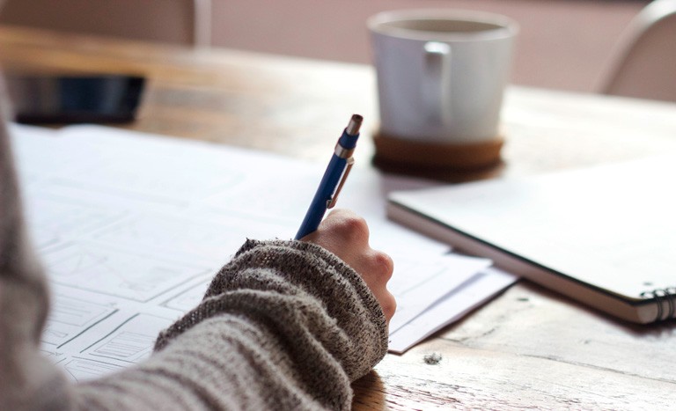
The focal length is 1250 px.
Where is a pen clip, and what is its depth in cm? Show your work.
Location: (340, 185)
Edges: (328, 208), (353, 157)
Size in pixels = sqrt((353 - 328)^2 + (208 - 157)^2) = 57 px
Real size ≈ 2.9 cm
Depth = focal length * real size / size in pixels = 1250 * 2.9 / 57 = 63.6 cm
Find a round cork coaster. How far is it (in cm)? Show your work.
Location: (436, 157)
Edges: (375, 155), (501, 158)
Size in pixels = sqrt((501 - 375)^2 + (158 - 155)^2) = 126 px
Real size ≈ 9.2 cm
Depth = focal length * real size / size in pixels = 1250 * 9.2 / 126 = 91.3 cm
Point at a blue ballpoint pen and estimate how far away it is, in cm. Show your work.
Location: (332, 178)
Edges: (299, 238), (360, 115)
Size in pixels = sqrt((360 - 299)^2 + (238 - 115)^2) = 137 px
Real size ≈ 7.0 cm
Depth = focal length * real size / size in pixels = 1250 * 7.0 / 137 = 63.9 cm
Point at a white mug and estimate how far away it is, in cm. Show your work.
Location: (442, 74)
Edges: (377, 74), (509, 72)
Size in pixels = sqrt((509 - 377)^2 + (74 - 72)^2) = 132 px
Real size ≈ 9.5 cm
Depth = focal length * real size / size in pixels = 1250 * 9.5 / 132 = 90.0 cm
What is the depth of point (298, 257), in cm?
58.2
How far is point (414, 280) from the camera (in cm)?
69.8
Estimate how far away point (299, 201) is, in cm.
82.4
